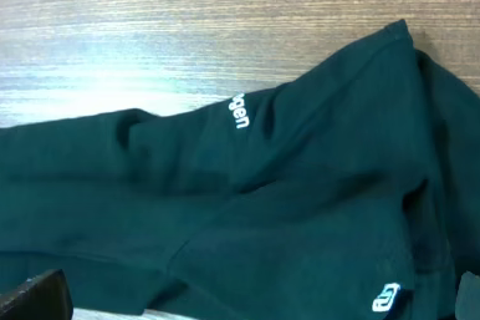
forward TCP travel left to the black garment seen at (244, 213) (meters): 0.149
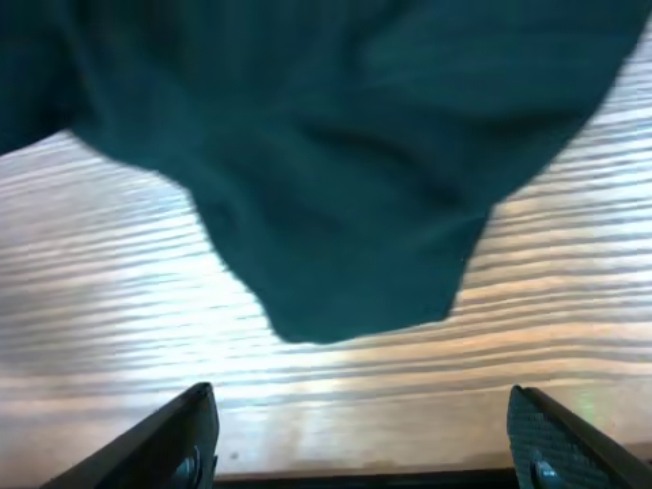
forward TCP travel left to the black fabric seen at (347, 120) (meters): 0.091
